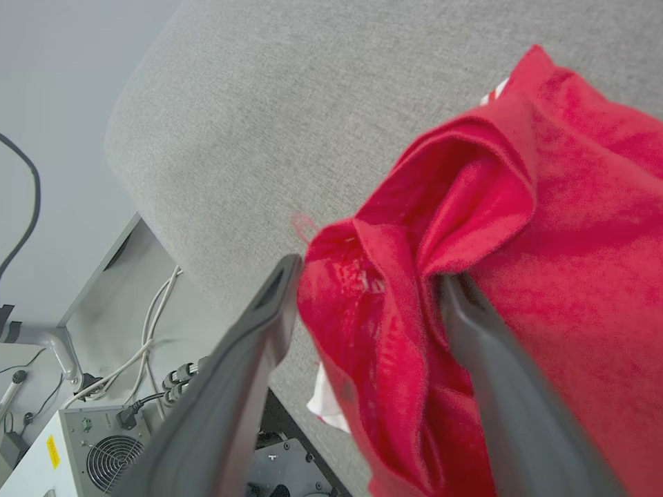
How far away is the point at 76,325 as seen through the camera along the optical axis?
1067 mm

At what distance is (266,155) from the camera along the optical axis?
242 mm

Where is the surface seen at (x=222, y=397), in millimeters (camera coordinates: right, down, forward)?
(-21, 29, 68)

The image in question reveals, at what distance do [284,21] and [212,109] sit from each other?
0.094 meters

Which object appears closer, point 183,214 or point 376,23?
point 376,23

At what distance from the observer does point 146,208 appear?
33.9 cm

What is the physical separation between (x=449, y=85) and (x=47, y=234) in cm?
110.5

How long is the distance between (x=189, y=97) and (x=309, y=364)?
0.274 meters

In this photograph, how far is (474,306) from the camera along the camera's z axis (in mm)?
81

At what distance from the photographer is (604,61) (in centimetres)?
13.4

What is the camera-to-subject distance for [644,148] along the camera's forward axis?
0.100 meters

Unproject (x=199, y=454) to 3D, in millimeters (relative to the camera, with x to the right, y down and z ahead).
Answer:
(-22, 35, 59)

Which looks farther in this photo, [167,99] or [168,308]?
[168,308]

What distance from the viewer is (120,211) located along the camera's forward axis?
0.996 m

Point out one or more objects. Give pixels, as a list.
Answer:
- fan (114, 462)
- garment (615, 275)

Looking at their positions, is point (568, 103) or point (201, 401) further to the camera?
point (568, 103)

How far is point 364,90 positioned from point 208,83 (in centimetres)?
17.5

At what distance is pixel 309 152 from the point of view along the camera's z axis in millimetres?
218
